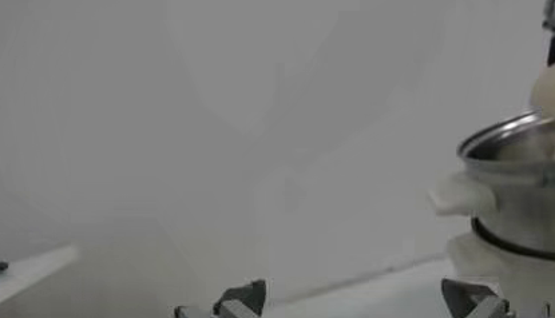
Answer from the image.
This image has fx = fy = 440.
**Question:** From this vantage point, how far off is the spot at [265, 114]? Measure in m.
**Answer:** About 0.701 m.

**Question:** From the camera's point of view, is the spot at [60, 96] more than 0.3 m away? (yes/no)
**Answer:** Yes.

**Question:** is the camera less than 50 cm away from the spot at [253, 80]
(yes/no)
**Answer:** No.

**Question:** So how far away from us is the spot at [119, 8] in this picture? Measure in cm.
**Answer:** About 69.0 cm.

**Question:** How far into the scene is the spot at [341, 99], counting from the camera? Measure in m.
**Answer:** About 0.689 m.

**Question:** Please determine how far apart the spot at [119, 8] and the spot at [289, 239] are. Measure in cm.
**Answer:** About 43.8 cm.

